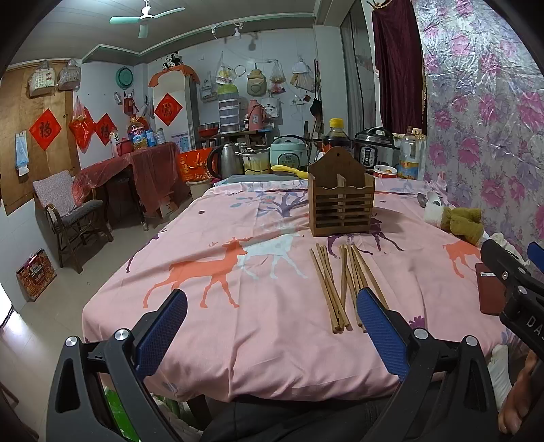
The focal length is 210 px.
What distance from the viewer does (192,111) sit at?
2229 mm

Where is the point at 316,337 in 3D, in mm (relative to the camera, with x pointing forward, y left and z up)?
(246, -57, -139)

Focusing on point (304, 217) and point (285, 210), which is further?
point (285, 210)

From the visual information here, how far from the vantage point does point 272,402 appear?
196mm

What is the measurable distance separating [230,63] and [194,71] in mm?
524

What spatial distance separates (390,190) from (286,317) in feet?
2.328

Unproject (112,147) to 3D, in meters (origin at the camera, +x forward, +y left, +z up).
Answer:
(1.414, 1.516, 0.796)

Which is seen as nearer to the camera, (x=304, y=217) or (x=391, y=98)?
(x=304, y=217)

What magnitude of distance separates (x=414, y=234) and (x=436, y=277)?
161 mm

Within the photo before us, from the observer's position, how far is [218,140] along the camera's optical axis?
2239mm

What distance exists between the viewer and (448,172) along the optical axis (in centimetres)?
61.7

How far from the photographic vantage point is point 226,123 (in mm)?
2140

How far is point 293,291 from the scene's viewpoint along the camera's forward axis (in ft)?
1.080

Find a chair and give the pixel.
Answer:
(65, 211)

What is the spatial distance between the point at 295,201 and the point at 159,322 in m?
0.628

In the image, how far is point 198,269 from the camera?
1.274ft

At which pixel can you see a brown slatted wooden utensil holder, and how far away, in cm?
(341, 204), 44.6 cm

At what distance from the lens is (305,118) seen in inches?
93.24

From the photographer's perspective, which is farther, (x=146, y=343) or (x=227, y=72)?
(x=227, y=72)
